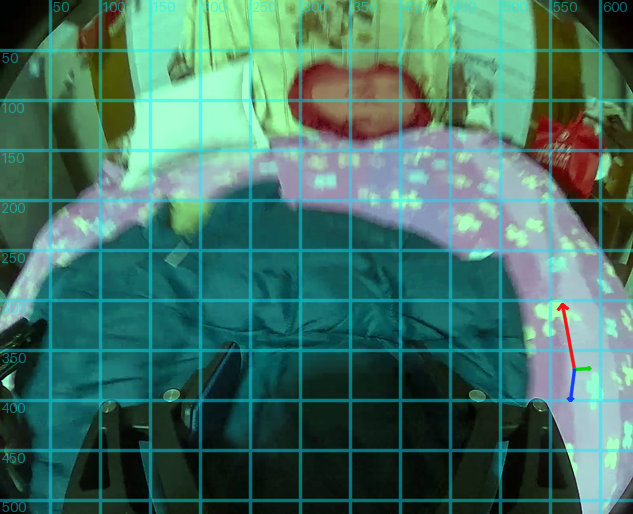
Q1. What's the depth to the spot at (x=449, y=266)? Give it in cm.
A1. 16.7 cm.

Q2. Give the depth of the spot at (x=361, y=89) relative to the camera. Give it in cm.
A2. 57.8 cm.

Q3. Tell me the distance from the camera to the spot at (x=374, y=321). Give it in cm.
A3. 15.1 cm.

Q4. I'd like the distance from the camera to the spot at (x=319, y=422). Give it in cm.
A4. 10.9 cm.

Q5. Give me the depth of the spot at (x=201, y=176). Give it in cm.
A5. 43.3 cm.

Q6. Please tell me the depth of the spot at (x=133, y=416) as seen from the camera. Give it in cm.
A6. 5.6 cm.

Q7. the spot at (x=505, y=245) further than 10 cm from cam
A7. Yep.

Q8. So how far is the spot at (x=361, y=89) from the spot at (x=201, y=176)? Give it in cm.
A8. 55.1 cm.

